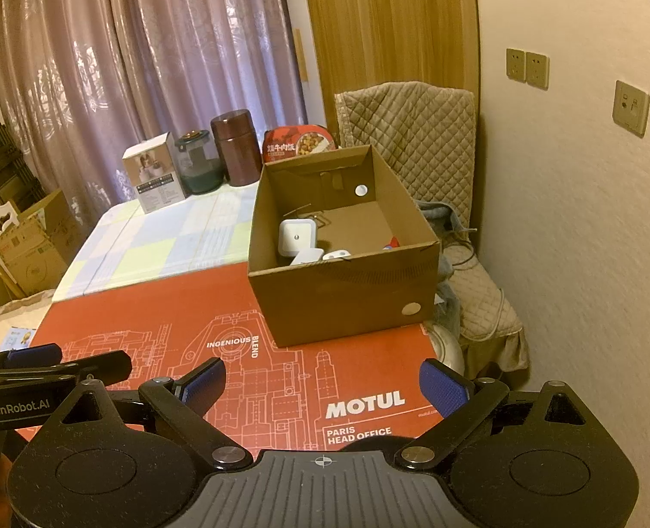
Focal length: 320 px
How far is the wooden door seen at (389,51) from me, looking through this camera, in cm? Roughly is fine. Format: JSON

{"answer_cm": 74}

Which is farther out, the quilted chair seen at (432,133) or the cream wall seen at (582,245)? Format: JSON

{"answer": "quilted chair"}

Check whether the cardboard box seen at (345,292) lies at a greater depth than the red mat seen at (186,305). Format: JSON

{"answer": false}

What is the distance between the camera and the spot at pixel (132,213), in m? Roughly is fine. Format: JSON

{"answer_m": 0.84}

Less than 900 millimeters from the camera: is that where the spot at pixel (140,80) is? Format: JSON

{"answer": false}

